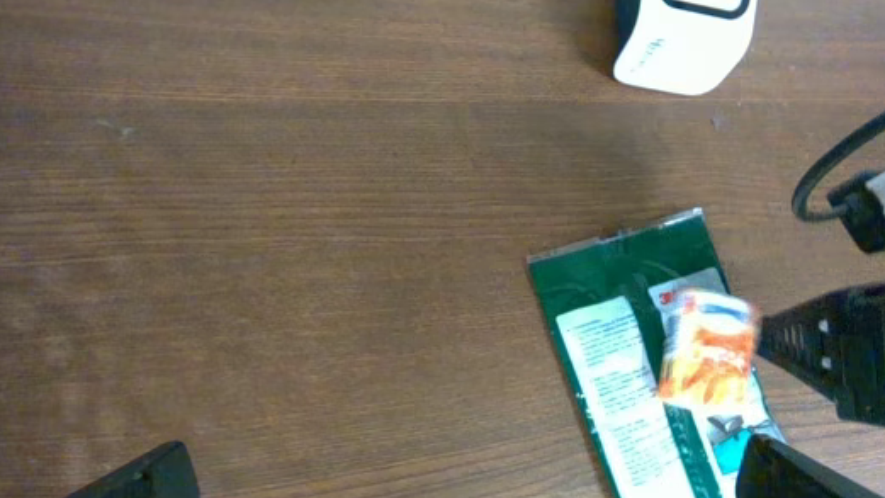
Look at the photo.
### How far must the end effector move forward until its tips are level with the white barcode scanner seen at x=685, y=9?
approximately 35.5 cm

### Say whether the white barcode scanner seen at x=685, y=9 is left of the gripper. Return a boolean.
false

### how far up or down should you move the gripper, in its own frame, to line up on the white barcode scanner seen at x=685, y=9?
up by 7.2 cm

